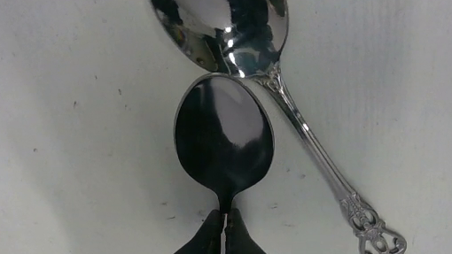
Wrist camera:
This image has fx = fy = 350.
[INFO] width of the smaller silver spoon at (x=223, y=139) in scene: 1.5 inches
[INFO] farther from lens, the large silver spoon at (x=222, y=7) or the smaller silver spoon at (x=223, y=139): The smaller silver spoon
